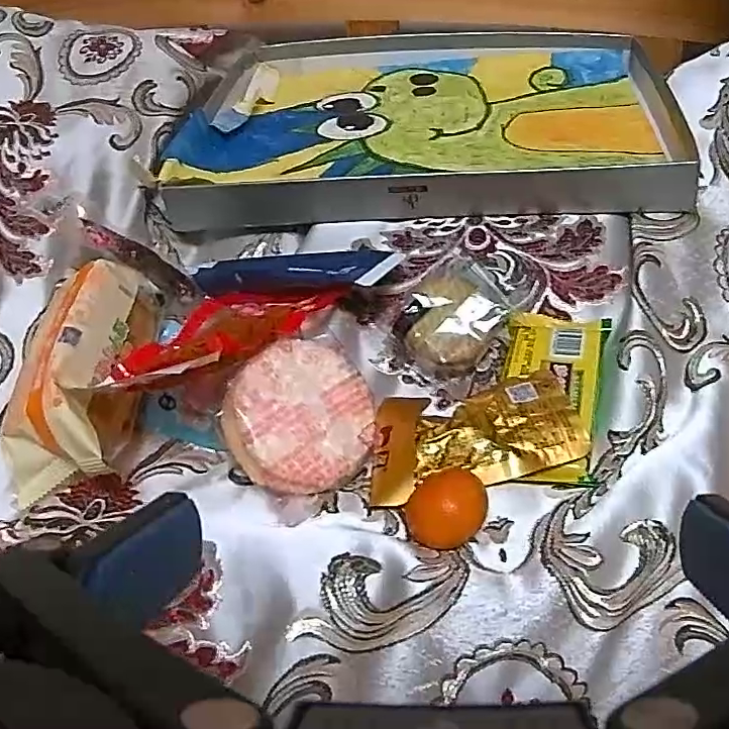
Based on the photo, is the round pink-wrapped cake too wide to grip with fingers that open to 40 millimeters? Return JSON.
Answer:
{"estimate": true}
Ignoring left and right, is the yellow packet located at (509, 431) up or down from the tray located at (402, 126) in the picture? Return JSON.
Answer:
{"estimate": "down"}
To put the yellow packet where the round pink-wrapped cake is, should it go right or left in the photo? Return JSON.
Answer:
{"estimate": "left"}
